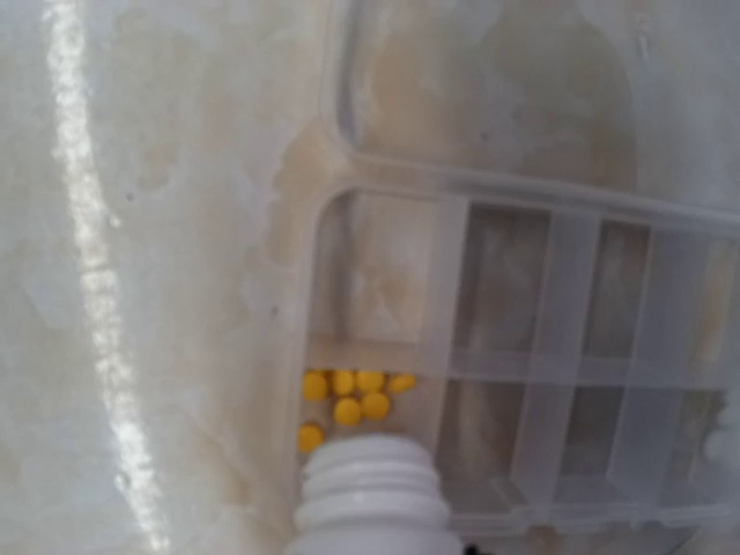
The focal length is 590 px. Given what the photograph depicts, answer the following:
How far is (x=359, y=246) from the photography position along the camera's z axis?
11.5 centimetres

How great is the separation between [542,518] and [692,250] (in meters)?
0.070

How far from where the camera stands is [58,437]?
0.113 meters

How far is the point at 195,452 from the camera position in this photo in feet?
0.384

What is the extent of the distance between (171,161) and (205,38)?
0.024 meters

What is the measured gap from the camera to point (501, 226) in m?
0.118

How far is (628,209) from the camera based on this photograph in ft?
0.399

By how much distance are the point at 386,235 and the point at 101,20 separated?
7.0 centimetres

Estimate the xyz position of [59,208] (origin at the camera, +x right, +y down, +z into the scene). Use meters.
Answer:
(-0.059, -0.013, 0.107)

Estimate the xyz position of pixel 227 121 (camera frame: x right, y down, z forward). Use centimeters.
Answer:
(-2.6, -3.0, 10.9)

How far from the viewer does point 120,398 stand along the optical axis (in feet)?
0.372

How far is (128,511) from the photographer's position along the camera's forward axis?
0.384ft

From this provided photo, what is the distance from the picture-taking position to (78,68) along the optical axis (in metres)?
0.104

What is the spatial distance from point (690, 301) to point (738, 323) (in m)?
0.017

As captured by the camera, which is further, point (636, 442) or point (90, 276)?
point (636, 442)

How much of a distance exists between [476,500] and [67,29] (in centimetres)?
12.8

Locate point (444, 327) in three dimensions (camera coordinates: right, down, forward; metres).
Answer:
(0.016, 0.010, 0.120)

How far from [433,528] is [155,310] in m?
0.067

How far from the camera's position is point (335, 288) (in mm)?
116
